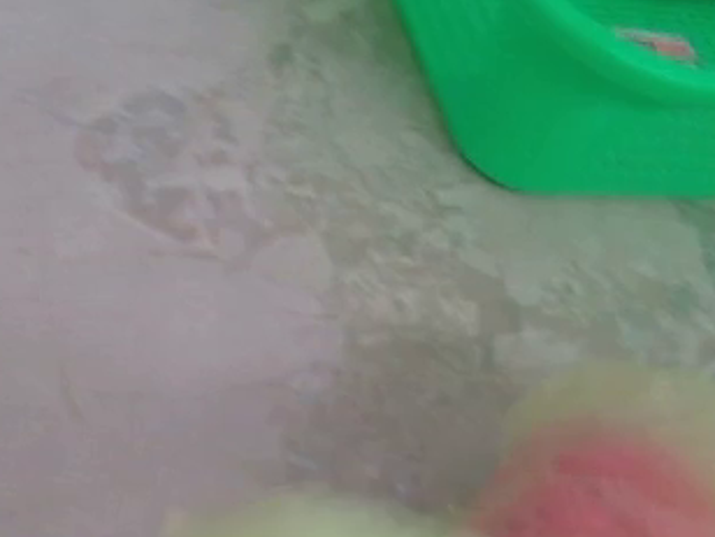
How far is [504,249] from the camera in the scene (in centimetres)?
38.2

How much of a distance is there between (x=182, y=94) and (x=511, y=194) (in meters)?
0.146

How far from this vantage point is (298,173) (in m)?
0.363

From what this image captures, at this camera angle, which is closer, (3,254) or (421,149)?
(3,254)

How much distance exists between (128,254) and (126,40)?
4.37 inches

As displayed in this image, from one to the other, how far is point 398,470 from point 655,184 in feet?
0.629

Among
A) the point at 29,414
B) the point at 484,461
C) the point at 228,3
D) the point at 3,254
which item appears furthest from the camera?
the point at 228,3

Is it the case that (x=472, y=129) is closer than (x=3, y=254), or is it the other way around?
(x=3, y=254)

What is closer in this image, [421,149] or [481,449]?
[481,449]

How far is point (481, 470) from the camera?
311 millimetres

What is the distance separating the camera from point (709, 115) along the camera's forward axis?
0.355 metres

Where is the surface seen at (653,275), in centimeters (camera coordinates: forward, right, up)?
(40.9, 12.4, -0.4)

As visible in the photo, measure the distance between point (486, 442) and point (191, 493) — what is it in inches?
4.28

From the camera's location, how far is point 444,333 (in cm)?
34.2

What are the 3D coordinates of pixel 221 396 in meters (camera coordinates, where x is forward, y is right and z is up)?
(0.288, -0.044, -0.041)

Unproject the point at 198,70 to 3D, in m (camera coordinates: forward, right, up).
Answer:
(0.377, -0.066, 0.081)

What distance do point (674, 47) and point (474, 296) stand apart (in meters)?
0.234

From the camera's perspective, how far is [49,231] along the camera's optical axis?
300 mm

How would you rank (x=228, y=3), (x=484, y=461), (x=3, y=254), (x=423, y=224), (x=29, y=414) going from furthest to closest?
(x=228, y=3)
(x=423, y=224)
(x=484, y=461)
(x=3, y=254)
(x=29, y=414)

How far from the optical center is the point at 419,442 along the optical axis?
1.009 ft

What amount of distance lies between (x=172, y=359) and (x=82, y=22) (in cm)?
16.2

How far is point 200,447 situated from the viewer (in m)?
0.274

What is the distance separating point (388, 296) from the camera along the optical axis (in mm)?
342
